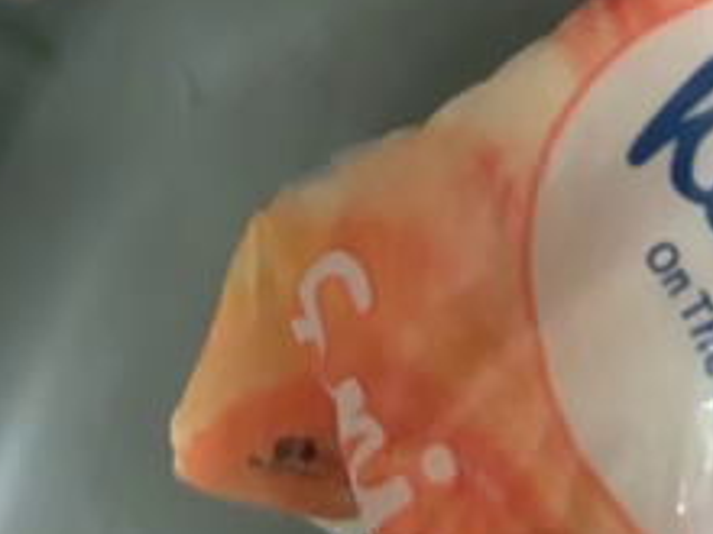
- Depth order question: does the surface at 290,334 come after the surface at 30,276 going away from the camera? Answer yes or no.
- No
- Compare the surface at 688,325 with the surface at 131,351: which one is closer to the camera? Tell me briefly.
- The surface at 688,325 is the nearer one.
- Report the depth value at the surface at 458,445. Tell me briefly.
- The camera is 7.0 cm from the surface at 458,445.
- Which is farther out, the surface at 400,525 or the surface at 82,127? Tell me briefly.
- The surface at 82,127 is further away.
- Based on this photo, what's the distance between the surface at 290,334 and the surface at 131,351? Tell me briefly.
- It comes to 4.5 cm.
